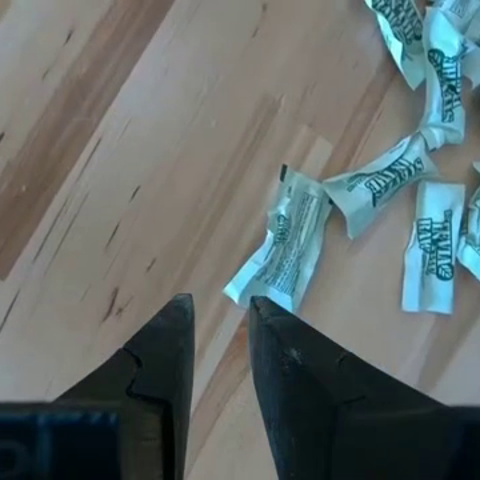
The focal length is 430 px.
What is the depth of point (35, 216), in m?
0.150
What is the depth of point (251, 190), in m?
0.175
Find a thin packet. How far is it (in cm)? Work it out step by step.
Location: (431, 251)
Endpoints: (425, 310), (439, 183)
Span in pixels = √((439 - 425)² + (310 - 183)²) = 128 px
True span ≈ 6.1 cm
Depth = focal length × true span / span in pixels = 430 × 6.1 / 128 = 20.5 cm
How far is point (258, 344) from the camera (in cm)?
10.0
